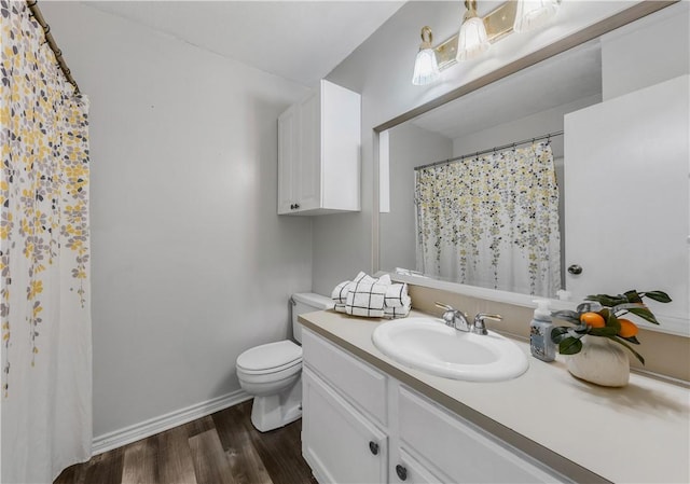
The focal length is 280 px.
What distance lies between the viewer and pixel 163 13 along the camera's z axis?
1.57 meters

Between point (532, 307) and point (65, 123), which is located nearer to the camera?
point (532, 307)

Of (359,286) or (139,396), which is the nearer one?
(359,286)

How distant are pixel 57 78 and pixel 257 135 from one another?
103cm

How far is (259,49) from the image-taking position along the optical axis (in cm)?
186

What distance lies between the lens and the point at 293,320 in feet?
7.09

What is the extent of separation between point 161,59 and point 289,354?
1.99 meters

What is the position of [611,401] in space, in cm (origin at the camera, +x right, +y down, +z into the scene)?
(62, 37, 65)

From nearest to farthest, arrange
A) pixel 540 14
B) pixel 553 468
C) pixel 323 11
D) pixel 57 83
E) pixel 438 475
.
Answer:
pixel 553 468 < pixel 438 475 < pixel 540 14 < pixel 57 83 < pixel 323 11

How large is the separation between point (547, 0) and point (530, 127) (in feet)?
1.34

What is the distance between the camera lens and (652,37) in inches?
30.7

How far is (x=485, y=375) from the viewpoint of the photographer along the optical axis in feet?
2.39

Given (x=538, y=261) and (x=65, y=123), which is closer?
(x=538, y=261)

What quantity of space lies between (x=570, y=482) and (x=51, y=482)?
193 cm

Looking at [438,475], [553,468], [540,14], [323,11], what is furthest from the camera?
[323,11]

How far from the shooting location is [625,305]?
72 cm

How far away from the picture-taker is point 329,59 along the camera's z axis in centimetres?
199

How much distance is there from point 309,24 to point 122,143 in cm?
130

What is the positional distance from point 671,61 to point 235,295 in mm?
2219

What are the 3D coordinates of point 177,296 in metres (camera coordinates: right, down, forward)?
(-1.06, 0.35, 1.75)

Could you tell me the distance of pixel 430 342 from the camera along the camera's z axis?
1.14 m

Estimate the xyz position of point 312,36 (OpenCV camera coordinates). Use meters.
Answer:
(-0.21, -1.31, 1.76)

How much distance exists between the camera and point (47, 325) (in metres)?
1.14
